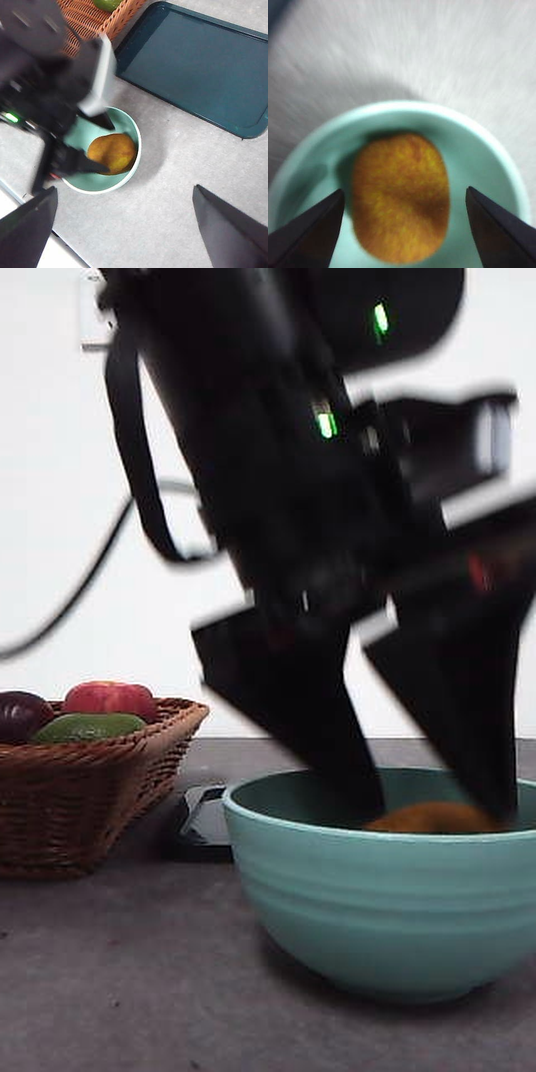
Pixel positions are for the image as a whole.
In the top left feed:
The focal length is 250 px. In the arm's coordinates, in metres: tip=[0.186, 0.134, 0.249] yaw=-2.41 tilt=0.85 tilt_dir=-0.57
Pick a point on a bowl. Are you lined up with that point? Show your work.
Bowl: at (129, 167)
Going straight down, the gripper lands at: (175, 230)
Error right in the picture ≈ -0.054 m
Error up in the picture ≈ 0.078 m
Picture right, in the arm's axes = (cos(yaw), sin(yaw)) = (cos(-2.41), sin(-2.41)) = (-0.744, -0.668)
Picture up, in the arm's axes = (-sin(yaw), cos(yaw)) = (0.668, -0.744)
Move = error right × picture right + error up × picture up = -0.054 × (-0.744, -0.668) + 0.078 × (0.668, -0.744) = (0.092, -0.022) m
New position = tip + move = (0.186, 0.134) + (0.092, -0.022) = (0.278, 0.112) m
Distance to move = √(0.092² + (-0.022)²) = 0.095 m
Lined up (within 0.02 m)? 0.095 ≥ 0.02, so no
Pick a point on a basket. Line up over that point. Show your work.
Basket: at (90, 17)
Going straight down, the gripper lands at: (175, 230)
Error right in the picture ≈ -0.129 m
Error up in the picture ≈ 0.382 m
Picture right, in the arm's axes = (cos(yaw), sin(yaw)) = (cos(-2.41), sin(-2.41)) = (-0.744, -0.668)
Picture up, in the arm's axes = (-sin(yaw), cos(yaw)) = (0.668, -0.744)
Move = error right × picture right + error up × picture up = -0.129 × (-0.744, -0.668) + 0.382 × (0.668, -0.744) = (0.351, -0.198) m
New position = tip + move = (0.186, 0.134) + (0.351, -0.198) = (0.537, -0.064) m
Distance to move = √(0.351² + (-0.198)²) = 0.403 m
Lined up to begin with (within 0.02 m)? 0.403 ≥ 0.02, so no
